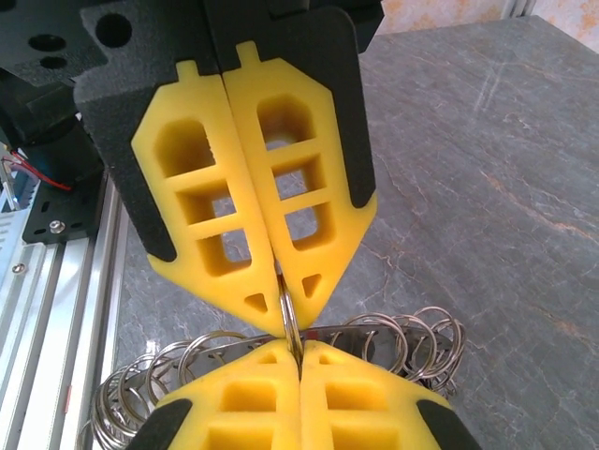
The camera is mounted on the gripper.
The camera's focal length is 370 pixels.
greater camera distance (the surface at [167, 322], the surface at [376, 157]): the surface at [376, 157]
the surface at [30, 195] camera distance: 40.5 centimeters
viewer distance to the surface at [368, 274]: 33.1 centimeters
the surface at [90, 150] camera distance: 39.4 centimeters
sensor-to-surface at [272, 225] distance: 8.3 centimeters
